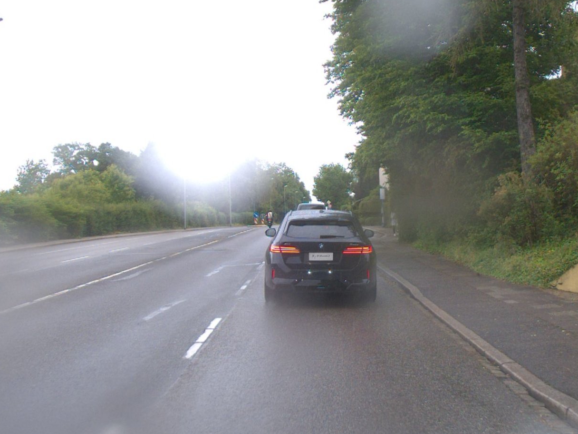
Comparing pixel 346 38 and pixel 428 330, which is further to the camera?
pixel 346 38

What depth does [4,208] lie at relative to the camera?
1588 inches

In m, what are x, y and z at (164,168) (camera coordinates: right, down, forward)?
(-11.84, -4.41, 73.72)

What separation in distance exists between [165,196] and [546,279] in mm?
62718

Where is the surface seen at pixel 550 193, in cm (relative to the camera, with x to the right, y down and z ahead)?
(551, -47, 1593)

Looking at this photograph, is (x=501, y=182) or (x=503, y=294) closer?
(x=503, y=294)

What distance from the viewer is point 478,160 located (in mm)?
19166

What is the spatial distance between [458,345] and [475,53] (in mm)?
11662

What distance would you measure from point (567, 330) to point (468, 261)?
10344 mm

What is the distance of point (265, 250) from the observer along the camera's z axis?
11.8 meters

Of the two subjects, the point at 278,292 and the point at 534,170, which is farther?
the point at 534,170

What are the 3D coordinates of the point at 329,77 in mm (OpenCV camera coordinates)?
(1747, -5771, 33297)

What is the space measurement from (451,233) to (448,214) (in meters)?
2.30

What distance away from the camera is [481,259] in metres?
18.0

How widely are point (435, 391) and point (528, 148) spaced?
1239 cm

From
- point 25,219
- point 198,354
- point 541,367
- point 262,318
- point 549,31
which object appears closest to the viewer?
point 541,367

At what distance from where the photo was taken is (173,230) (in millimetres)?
73937

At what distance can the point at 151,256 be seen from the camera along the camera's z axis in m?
26.4

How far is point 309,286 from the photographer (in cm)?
1177

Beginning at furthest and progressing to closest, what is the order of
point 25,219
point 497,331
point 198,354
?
point 25,219, point 497,331, point 198,354

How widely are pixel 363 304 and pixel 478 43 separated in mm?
9965

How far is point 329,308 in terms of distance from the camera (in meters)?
12.1

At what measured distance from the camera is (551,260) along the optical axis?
14742 millimetres
